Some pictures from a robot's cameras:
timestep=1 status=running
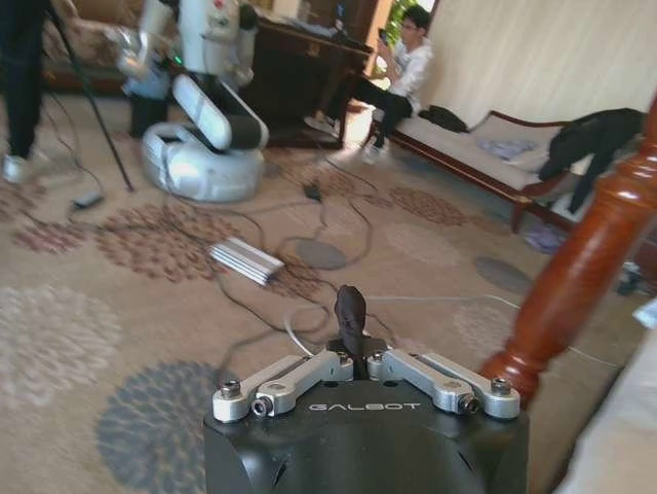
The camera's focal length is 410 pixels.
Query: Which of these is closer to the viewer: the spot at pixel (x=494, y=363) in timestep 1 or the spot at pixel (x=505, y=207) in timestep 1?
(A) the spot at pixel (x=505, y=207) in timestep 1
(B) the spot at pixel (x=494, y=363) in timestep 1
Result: B
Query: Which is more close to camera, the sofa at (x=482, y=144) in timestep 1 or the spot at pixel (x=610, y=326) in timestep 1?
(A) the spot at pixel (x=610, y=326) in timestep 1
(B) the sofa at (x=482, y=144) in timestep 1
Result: A
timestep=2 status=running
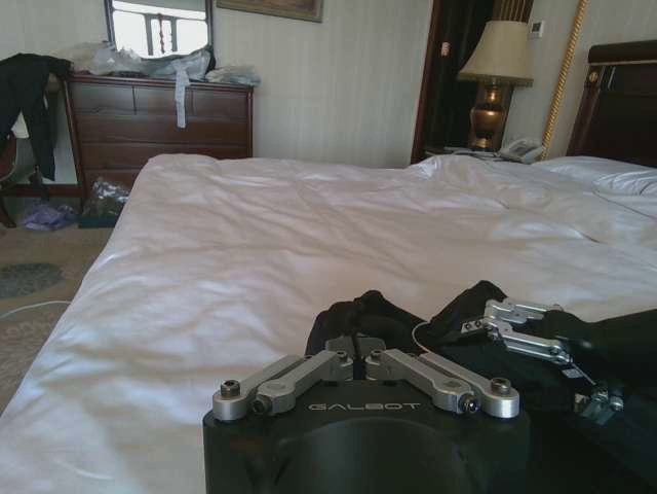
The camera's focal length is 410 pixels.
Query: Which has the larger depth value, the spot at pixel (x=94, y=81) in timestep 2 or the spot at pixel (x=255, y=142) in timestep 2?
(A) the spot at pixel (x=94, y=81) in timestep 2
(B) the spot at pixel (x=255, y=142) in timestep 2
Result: B
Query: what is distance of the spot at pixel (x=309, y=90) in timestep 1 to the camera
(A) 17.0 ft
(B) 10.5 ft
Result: B
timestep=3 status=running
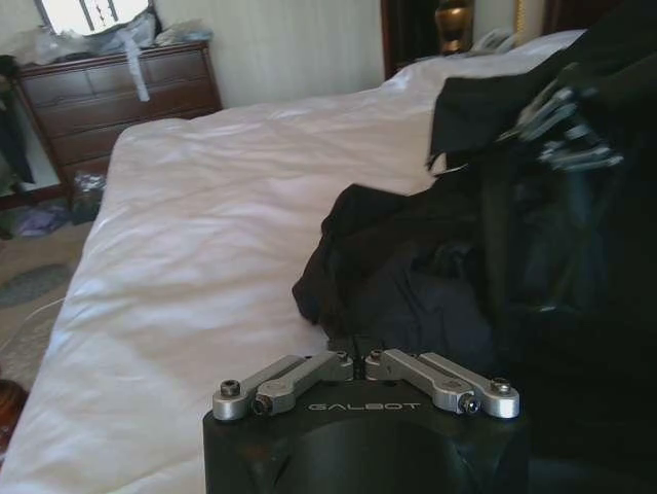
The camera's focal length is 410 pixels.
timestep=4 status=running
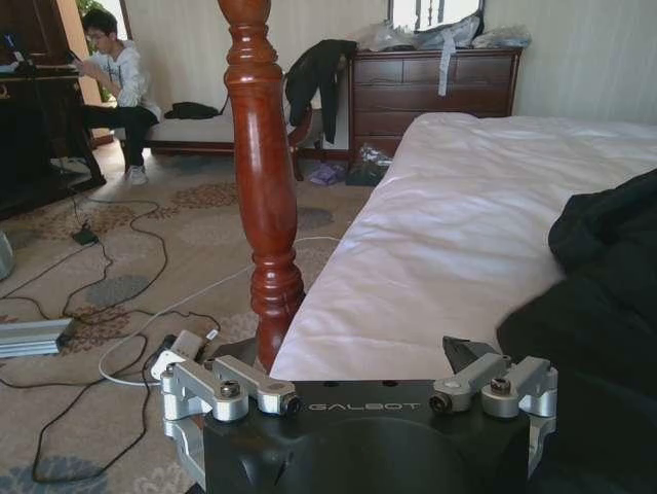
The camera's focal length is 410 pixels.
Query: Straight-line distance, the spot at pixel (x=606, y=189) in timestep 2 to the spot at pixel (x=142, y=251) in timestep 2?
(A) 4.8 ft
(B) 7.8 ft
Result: A
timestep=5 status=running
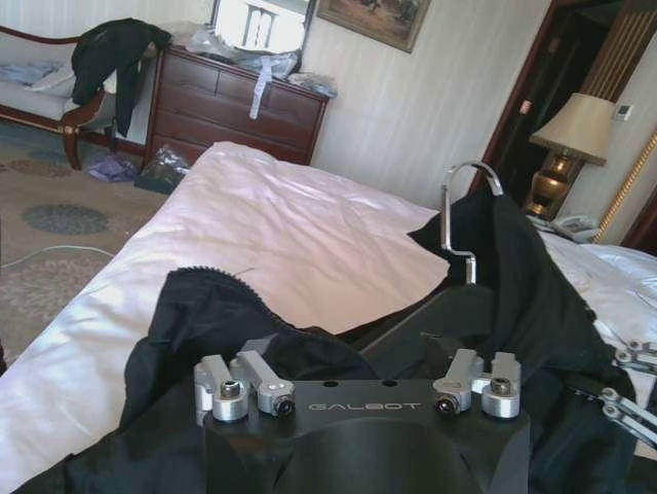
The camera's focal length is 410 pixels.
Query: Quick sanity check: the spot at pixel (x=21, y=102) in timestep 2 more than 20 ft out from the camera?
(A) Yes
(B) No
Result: B
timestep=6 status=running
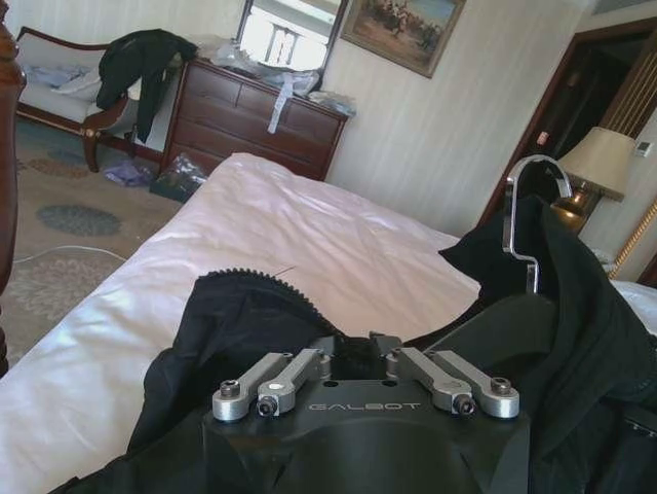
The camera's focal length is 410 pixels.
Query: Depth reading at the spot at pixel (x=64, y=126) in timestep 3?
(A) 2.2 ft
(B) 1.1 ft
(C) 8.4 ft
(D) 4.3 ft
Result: C
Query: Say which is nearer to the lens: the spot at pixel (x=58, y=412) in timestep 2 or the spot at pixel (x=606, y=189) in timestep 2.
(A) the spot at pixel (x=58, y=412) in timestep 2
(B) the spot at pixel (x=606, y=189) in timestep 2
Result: A
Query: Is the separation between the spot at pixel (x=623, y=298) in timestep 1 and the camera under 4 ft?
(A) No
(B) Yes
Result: A
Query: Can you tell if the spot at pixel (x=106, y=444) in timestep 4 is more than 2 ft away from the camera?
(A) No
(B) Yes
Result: B
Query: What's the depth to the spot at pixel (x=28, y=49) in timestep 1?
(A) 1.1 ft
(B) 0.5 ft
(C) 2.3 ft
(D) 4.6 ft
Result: D
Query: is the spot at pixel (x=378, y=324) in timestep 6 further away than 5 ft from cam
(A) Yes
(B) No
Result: B
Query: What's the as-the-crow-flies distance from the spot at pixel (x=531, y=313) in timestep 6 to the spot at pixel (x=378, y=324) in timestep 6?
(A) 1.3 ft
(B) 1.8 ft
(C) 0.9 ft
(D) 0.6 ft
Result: A
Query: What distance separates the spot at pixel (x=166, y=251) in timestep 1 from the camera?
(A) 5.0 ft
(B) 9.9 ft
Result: A
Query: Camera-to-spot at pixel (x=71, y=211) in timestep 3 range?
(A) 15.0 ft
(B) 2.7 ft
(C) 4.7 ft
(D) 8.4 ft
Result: D
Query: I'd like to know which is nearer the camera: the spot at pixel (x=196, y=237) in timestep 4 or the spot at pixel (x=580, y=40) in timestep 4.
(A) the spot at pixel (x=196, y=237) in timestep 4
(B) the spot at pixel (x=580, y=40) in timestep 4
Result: A
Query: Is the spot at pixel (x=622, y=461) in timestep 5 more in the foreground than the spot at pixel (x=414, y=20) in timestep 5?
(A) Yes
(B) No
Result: A
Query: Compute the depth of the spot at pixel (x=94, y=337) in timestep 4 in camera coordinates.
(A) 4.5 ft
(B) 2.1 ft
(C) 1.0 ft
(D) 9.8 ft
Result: A
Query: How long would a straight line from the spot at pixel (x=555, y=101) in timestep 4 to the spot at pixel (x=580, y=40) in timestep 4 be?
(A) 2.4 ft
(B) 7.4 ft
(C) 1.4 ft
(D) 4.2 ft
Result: C
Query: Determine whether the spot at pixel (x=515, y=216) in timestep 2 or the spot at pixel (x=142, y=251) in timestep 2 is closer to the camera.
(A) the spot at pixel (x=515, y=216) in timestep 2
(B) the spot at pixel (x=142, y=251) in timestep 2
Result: B
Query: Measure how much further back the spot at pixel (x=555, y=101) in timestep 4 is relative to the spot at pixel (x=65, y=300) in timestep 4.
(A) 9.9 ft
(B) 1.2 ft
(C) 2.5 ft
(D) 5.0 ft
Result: D
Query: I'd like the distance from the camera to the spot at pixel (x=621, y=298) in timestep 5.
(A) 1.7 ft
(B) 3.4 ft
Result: B
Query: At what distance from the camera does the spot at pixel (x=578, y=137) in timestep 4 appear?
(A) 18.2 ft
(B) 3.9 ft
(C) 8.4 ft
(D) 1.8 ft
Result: B
